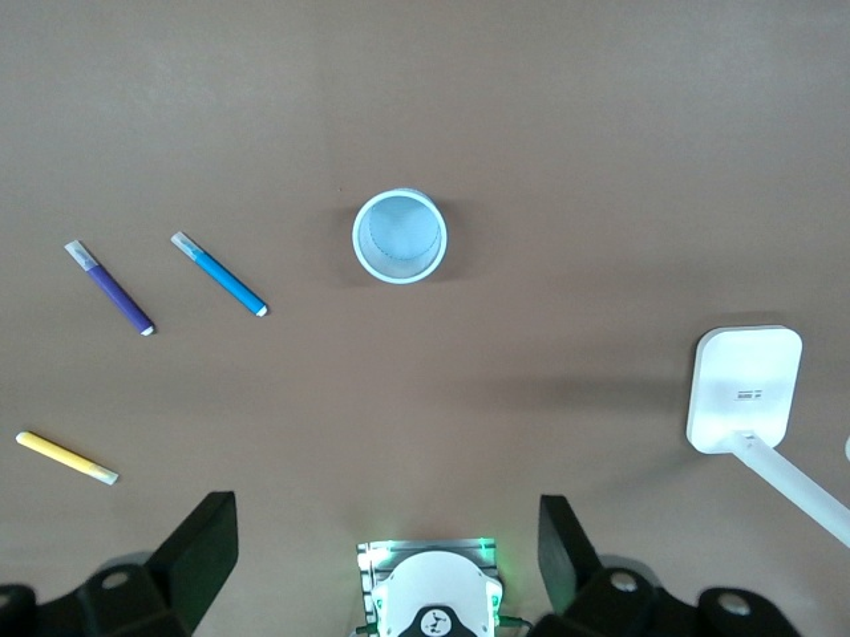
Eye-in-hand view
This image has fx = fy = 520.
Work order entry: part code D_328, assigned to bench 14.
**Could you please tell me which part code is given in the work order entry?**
The part code given is D_328.

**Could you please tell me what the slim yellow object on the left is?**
It is a yellow marker pen.

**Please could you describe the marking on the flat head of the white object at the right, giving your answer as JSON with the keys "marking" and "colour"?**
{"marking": "small lines of printed text", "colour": "grey"}

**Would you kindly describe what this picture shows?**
A robot gripper's black fingers are seen at the bottom edge, above a plain brownish-grey surface holding three coloured markers, a pale blue cup and a white device with a flat rounded head and a long arm.

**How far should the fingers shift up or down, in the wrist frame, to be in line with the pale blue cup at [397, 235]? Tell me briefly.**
Approximately 11 centimeters up.

